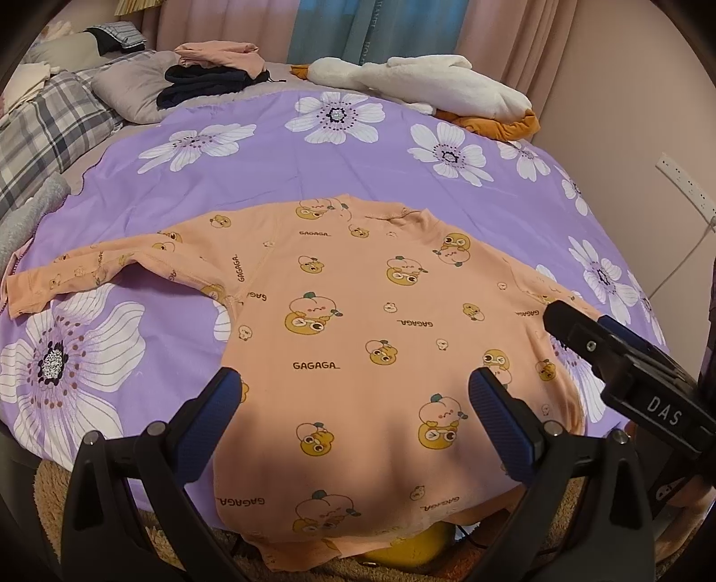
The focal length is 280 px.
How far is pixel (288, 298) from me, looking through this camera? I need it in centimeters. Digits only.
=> 23.2
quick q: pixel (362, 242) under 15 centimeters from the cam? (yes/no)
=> no
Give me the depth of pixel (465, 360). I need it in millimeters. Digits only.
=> 228
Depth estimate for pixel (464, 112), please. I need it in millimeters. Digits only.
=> 637
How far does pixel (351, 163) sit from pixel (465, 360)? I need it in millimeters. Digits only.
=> 385
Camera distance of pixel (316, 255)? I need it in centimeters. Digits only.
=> 27.6
